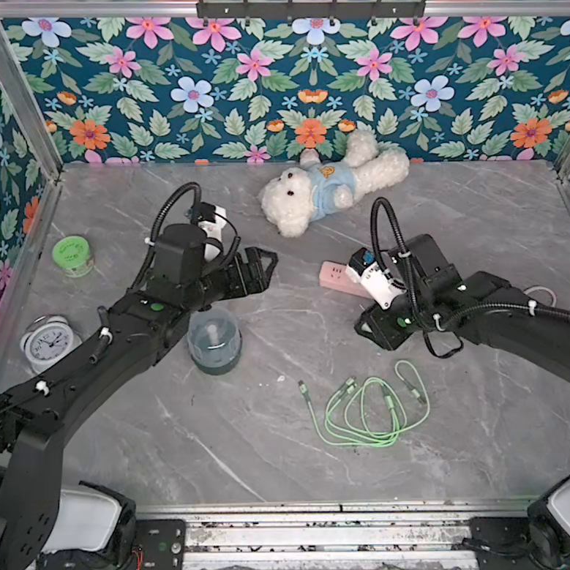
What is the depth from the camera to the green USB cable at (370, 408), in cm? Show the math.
Opposite edges: (310, 420), (431, 396)
Physical size ≈ 20.0 cm
Apparent size = √((431 - 310)² + (420 - 396)²) = 123 px
Focal length ≈ 540 px
Depth = focal length · physical size / apparent size = 540 · 20.0 / 123 = 87.8 cm
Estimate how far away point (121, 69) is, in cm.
107.3
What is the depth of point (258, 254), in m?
0.77
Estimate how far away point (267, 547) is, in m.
0.76
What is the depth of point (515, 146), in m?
1.23
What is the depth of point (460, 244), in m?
1.10
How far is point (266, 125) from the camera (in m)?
1.18
